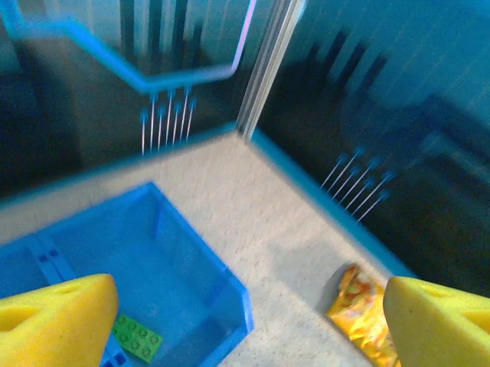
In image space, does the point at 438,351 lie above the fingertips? nope
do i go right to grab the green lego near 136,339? nope
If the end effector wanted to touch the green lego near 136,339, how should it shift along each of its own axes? left: 13.8 cm, down: 26.6 cm, forward: 16.7 cm
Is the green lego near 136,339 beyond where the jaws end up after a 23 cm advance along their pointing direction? nope
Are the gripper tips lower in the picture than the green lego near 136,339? nope
